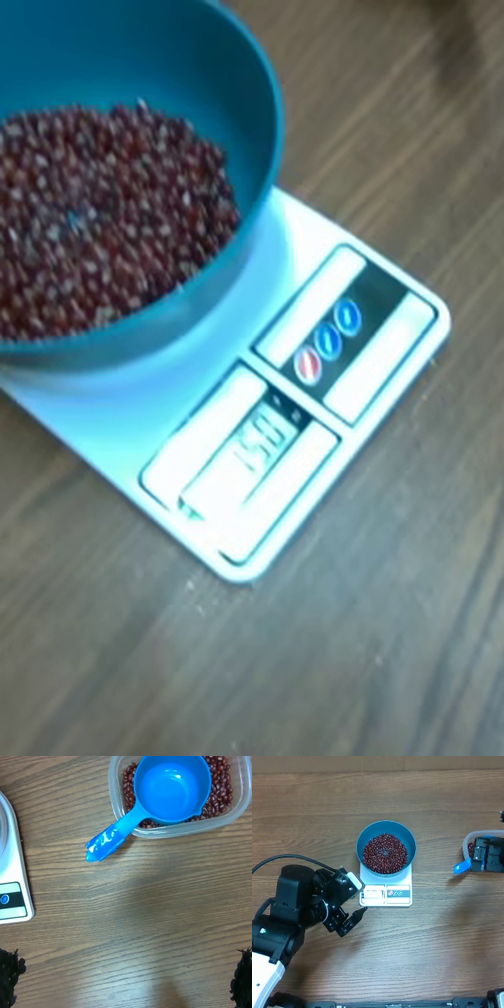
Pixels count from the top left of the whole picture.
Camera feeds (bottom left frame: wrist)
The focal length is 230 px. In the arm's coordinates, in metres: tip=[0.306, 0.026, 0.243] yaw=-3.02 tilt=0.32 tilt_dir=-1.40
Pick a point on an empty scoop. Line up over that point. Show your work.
Empty scoop: pixel (169, 792)
Going straight down, the gripper lands at: (132, 885)
Gap right in the picture ≈ 0.047 m
Gap up in the picture ≈ 0.126 m
Picture right, in the arm's axes = (cos(yaw), sin(yaw)) = (cos(-3.02), sin(-3.02)) = (-0.993, -0.121)
Picture up, in the arm's axes = (-sin(yaw), cos(yaw)) = (0.121, -0.993)
Move = gap right × picture right + gap up × picture up = 0.047 × (-0.993, -0.121) + 0.126 × (0.121, -0.993) = (-0.031, -0.131) m
New position = tip + move = (0.306, 0.026) + (-0.031, -0.131) = (0.275, -0.105) m
Distance to move = √((-0.031)² + (-0.131)²) = 0.135 m
Lined up before moving (within 0.02 m)? 0.135 ≥ 0.02, so no
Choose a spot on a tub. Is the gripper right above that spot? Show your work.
Tub: pixel (244, 787)
Going straight down, the gripper lands at: (132, 885)
Gap right in the picture ≈ 0.127 m
Gap up in the picture ≈ 0.124 m
Picture right, in the arm's axes = (cos(yaw), sin(yaw)) = (cos(-3.02), sin(-3.02)) = (-0.993, -0.121)
Picture up, in the arm's axes = (-sin(yaw), cos(yaw)) = (0.121, -0.993)
Move = gap right × picture right + gap up × picture up = 0.127 × (-0.993, -0.121) + 0.124 × (0.121, -0.993) = (-0.111, -0.138) m
New position = tip + move = (0.306, 0.026) + (-0.111, -0.138) = (0.195, -0.112) m
Distance to move = √((-0.111)² + (-0.138)²) = 0.177 m
Lined up (within 0.02 m)? 0.177 ≥ 0.02, so no
